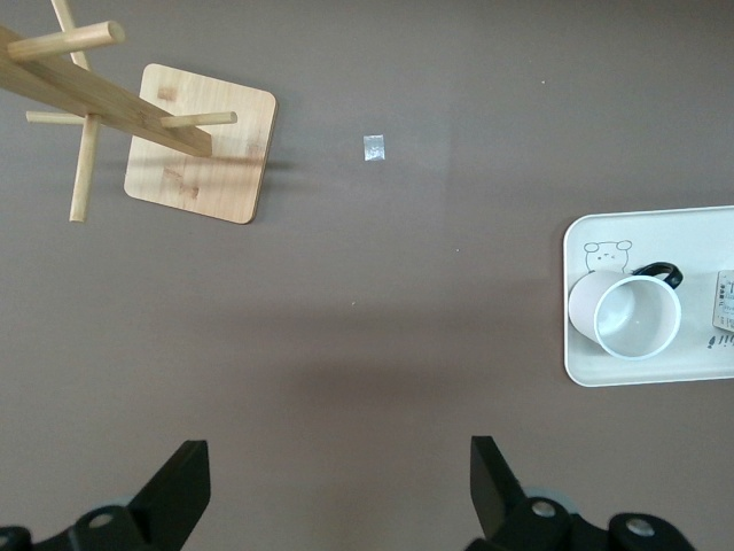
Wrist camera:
farther of pixel (218, 121) and pixel (153, 386):
pixel (153, 386)
pixel (218, 282) observed depth:
56.1 centimeters
camera-to-pixel (467, 223) distance:
55.0 centimeters
estimated depth of pixel (440, 60):
52.5 centimeters
range to pixel (341, 44):
52.3 centimeters
pixel (442, 87) z-depth:
52.9 centimeters
